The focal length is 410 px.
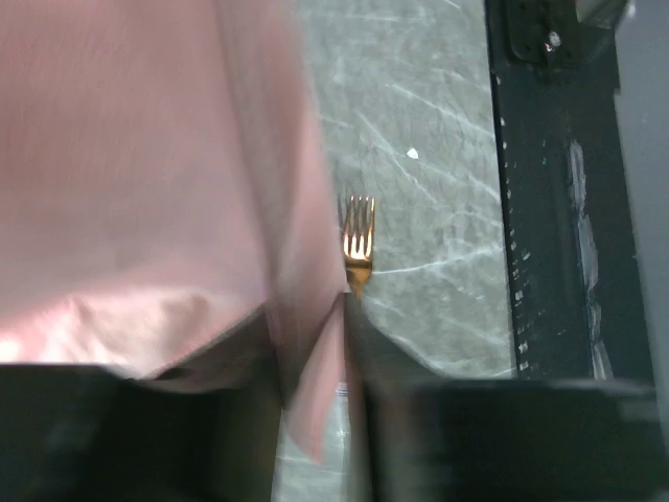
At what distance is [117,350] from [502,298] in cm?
26.4

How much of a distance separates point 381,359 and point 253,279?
0.548 ft

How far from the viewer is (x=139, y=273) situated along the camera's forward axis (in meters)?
0.238

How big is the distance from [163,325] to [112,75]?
15.3 centimetres

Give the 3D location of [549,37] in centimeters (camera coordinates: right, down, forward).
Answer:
(18.9, -19.0, 35.5)

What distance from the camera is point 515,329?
1.002ft

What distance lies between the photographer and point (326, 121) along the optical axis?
0.304 m

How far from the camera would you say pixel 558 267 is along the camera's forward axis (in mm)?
321

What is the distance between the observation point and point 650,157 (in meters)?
0.359

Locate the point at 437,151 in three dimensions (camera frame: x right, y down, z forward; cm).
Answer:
(8.1, -8.0, 31.9)

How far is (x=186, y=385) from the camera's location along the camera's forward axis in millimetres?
67

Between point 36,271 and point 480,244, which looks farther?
point 480,244

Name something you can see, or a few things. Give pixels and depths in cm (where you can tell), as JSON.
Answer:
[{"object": "napkin", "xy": [310, 377]}, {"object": "black rail", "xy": [549, 209], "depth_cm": 32.8}]

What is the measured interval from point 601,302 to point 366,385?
325 mm

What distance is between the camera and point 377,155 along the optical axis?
30.7 centimetres

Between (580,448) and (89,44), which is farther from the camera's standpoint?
(89,44)

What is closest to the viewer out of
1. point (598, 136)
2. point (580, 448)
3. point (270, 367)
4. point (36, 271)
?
point (580, 448)

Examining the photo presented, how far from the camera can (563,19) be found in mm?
361
